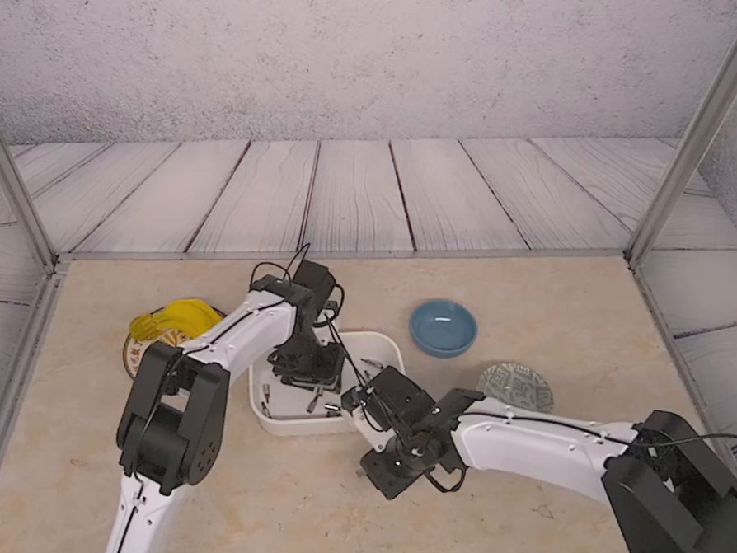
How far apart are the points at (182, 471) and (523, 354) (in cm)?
68.6
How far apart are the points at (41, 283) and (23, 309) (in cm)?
7.5
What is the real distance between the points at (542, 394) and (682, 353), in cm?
35.2
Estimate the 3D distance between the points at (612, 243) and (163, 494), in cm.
103.6
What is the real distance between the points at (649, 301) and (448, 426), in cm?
78.7
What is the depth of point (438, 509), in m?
0.904
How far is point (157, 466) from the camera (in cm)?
62.3
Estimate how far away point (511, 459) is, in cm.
59.1
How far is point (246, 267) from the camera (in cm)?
122.7
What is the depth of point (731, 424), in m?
1.006
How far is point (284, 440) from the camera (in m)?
0.974
